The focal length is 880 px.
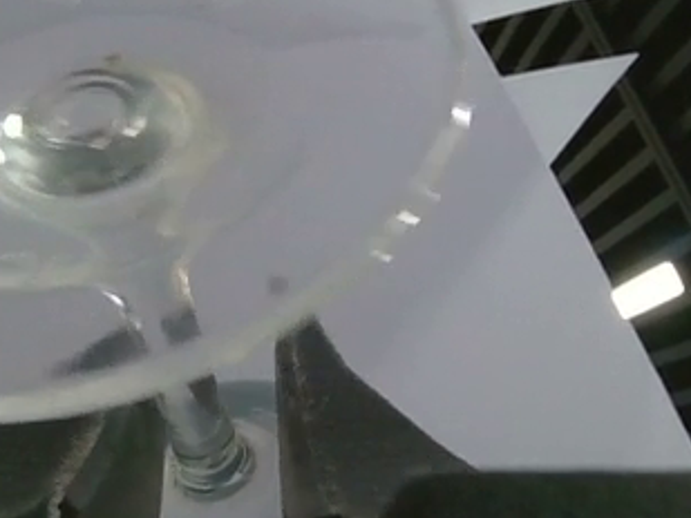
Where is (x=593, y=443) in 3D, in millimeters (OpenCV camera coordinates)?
(240, 179, 895)

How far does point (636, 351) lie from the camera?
93.2cm

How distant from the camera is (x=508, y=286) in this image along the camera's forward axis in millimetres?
940

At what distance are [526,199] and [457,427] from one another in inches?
10.24

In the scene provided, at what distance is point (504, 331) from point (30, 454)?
2.841 ft

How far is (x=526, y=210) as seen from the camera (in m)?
0.969

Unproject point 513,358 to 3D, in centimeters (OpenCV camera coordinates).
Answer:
(16.8, 9.9, 91.5)

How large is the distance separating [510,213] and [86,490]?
3.007ft

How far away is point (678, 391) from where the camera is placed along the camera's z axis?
3.086m

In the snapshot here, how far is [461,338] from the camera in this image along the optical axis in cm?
91.8

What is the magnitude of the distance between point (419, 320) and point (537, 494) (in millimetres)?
890

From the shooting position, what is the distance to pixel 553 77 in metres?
1.193

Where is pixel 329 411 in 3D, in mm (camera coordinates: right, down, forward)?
(-2, 16, 94)

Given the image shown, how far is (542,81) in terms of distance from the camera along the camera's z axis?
47.06 inches

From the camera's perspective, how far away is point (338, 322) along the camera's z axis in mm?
916

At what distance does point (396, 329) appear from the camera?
916mm

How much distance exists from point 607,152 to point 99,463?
9.990ft
